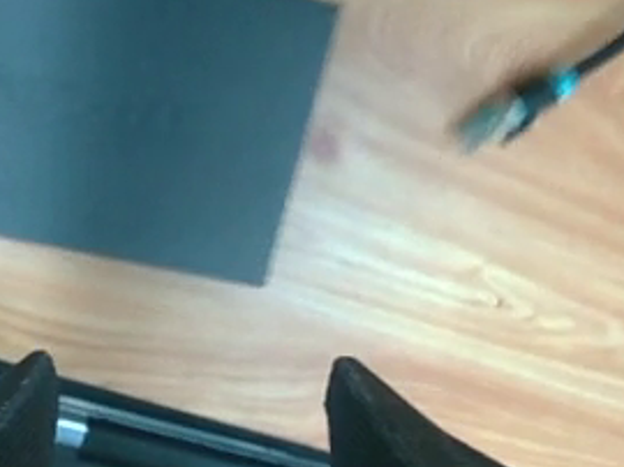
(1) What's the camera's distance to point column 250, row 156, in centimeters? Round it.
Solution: Close to 31 centimeters.
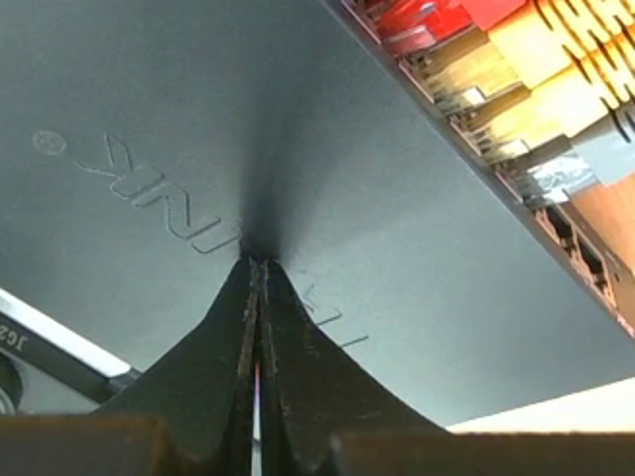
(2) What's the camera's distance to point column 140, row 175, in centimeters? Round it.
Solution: Close to 12 centimeters.
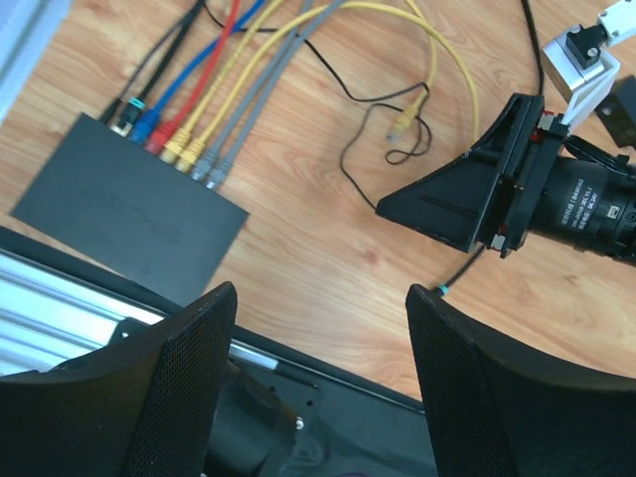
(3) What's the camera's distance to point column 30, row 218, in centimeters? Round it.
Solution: Close to 30 centimeters.
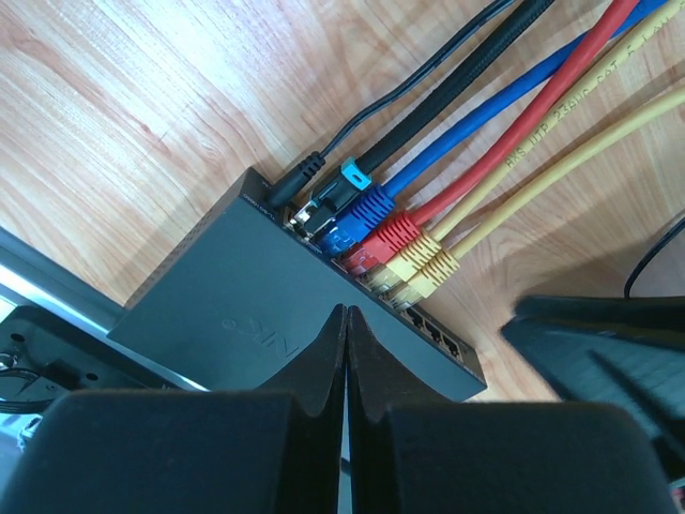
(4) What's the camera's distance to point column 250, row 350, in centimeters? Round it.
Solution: Close to 19 centimeters.
